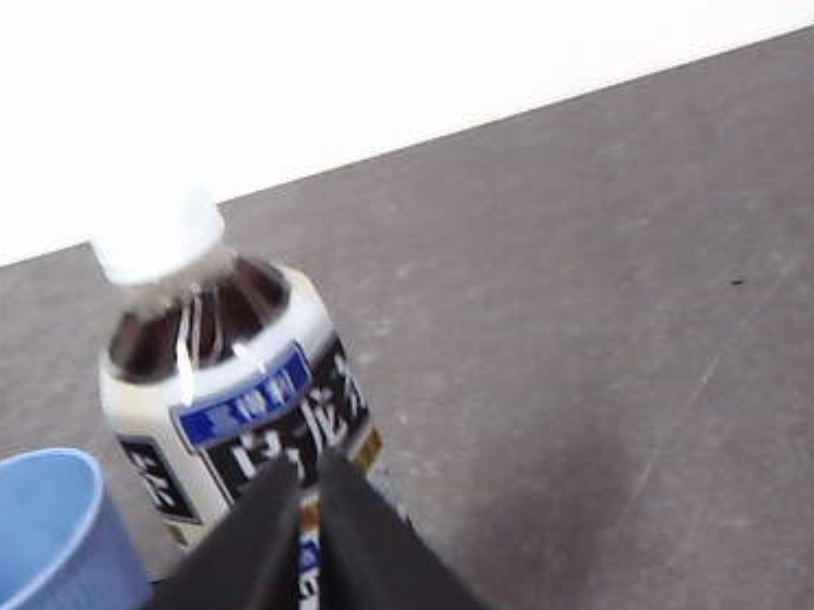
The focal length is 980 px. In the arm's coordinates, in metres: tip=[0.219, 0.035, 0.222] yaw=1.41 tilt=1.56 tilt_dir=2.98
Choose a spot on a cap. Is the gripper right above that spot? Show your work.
Cap: at (152, 230)
Going straight down, the gripper lands: below the picture
Gap right in the picture ≈ -0.035 m
Gap up in the picture ≈ 0.107 m
Picture right, in the arm's axes = (cos(yaw), sin(yaw)) = (cos(1.41), sin(1.41)) = (0.160, 0.987)
Picture up, in the arm's axes = (-sin(yaw), cos(yaw)) = (-0.987, 0.160)
Move = gap right × picture right + gap up × picture up = -0.035 × (0.160, 0.987) + 0.107 × (-0.987, 0.160) = (-0.111, -0.017) m
Target = tip + move = (0.219, 0.035) + (-0.111, -0.017) = (0.108, 0.018) m
Distance to move = √((-0.111)² + (-0.017)²) = 0.112 m
Lined up (within 0.02 m)? 0.112 ≥ 0.02, so no
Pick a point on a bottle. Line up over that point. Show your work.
Bottle: at (226, 377)
Going straight down, the gripper lands: below the picture
Gap right in the picture ≈ -0.030 m
Gap up in the picture ≈ 0.091 m
Picture right, in the arm's axes = (cos(yaw), sin(yaw)) = (cos(1.41), sin(1.41)) = (0.160, 0.987)
Picture up, in the arm's axes = (-sin(yaw), cos(yaw)) = (-0.987, 0.160)
Move = gap right × picture right + gap up × picture up = -0.030 × (0.160, 0.987) + 0.091 × (-0.987, 0.160) = (-0.095, -0.015) m
Target = tip + move = (0.219, 0.035) + (-0.095, -0.015) = (0.124, 0.020) m
Distance to move = √((-0.095)² + (-0.015)²) = 0.096 m
Lined up already (within 0.02 m)? 0.096 ≥ 0.02, so no
